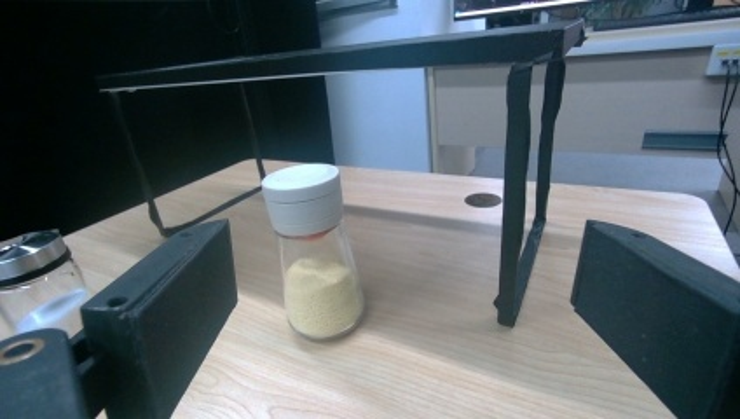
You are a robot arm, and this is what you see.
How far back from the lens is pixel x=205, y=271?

That's 81 millimeters.

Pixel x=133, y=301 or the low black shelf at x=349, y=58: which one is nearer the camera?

Closer: pixel x=133, y=301

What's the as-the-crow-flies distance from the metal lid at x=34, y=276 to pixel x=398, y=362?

It's about 363 millimeters.

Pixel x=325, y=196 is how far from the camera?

Close to 329 millimeters.

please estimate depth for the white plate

I don't see any white plate in this image.

